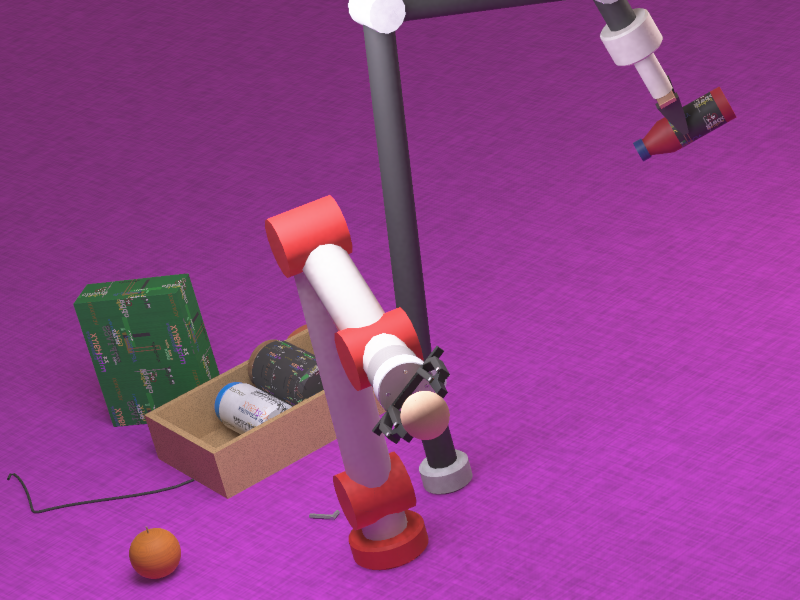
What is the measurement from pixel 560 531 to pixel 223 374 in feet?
2.29

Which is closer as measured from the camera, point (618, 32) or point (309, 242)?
point (309, 242)

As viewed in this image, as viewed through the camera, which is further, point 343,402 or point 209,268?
point 209,268

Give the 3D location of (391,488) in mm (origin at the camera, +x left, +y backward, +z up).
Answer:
(11, -3913, -245)

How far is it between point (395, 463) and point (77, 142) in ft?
6.04

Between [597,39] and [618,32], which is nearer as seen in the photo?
[618,32]

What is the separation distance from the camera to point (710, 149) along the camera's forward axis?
4.87 metres

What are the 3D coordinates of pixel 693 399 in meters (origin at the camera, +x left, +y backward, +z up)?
(-0.405, -4.150, -0.137)

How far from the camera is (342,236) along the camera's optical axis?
3.71 m

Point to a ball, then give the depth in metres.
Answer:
[425,415], 3.472 metres

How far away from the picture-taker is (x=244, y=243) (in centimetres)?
499.4

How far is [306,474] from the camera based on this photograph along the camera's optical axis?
166.56 inches

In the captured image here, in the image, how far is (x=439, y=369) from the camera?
11.545ft

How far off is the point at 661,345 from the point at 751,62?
3.235 ft

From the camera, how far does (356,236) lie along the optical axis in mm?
4909

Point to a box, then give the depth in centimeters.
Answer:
(145,343), 442.1 centimeters

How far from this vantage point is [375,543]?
3.94 m

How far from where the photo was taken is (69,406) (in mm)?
4610

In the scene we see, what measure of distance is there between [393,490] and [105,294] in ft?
2.32
